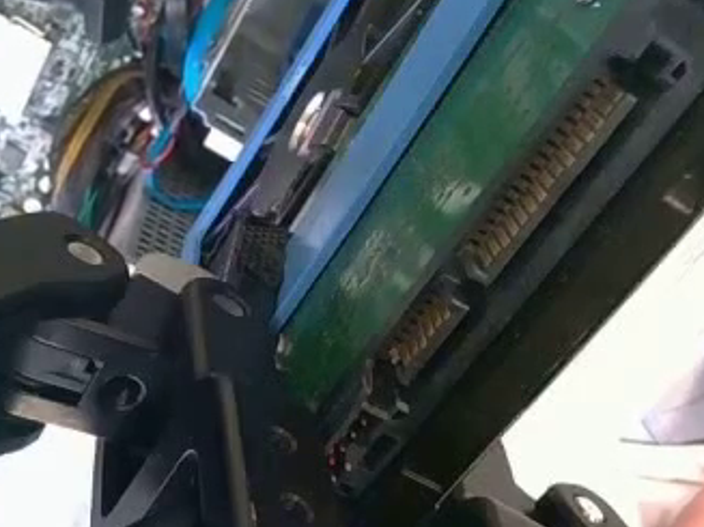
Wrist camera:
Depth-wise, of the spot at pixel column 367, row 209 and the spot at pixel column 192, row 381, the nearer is the spot at pixel column 192, row 381.
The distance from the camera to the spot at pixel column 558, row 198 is 96 mm.
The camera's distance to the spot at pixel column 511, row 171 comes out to 98 mm.
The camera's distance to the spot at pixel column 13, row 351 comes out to 95 mm.
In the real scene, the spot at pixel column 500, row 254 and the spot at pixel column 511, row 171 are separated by 9 mm, point to point.
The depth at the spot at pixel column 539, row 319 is 98 mm.
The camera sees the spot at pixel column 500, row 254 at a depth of 99 mm.
